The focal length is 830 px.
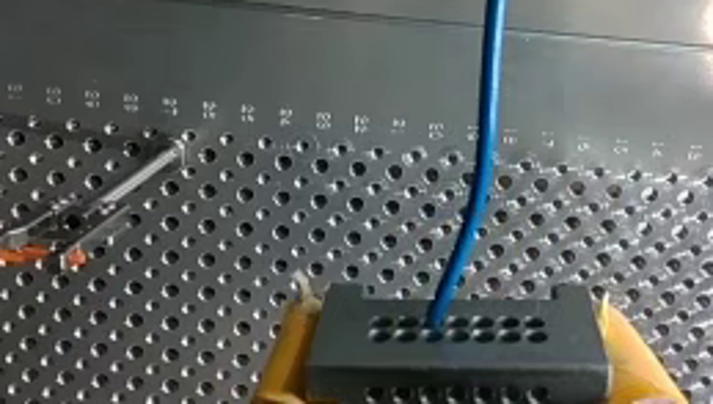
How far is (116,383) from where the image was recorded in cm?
50.0

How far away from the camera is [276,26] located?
43.2 centimetres

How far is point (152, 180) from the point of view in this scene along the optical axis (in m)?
0.463

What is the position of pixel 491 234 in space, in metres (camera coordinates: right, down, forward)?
(0.074, 0.018, 0.453)

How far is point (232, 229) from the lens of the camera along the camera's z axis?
0.466m

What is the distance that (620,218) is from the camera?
444mm

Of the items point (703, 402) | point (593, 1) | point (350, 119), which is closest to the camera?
point (593, 1)

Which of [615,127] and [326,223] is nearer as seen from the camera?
[615,127]

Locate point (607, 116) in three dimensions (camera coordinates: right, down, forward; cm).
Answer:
(13.2, -4.5, 42.8)

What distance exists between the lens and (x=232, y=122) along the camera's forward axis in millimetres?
449

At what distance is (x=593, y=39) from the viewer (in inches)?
16.49

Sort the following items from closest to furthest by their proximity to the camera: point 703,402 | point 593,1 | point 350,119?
point 593,1, point 350,119, point 703,402

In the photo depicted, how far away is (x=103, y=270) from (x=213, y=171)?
8.6 centimetres

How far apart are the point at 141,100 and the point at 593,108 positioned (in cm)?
23.7

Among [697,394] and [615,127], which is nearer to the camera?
[615,127]

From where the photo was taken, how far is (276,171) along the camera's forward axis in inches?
17.89

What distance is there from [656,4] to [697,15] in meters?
0.022

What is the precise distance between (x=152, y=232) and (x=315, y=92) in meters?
0.121

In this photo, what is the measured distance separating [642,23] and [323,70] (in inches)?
6.54

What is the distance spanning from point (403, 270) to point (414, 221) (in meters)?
0.030

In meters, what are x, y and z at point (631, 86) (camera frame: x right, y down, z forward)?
(0.144, -0.061, 0.423)

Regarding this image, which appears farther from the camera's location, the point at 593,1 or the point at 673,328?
the point at 673,328

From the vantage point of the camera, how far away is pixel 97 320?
0.492 m
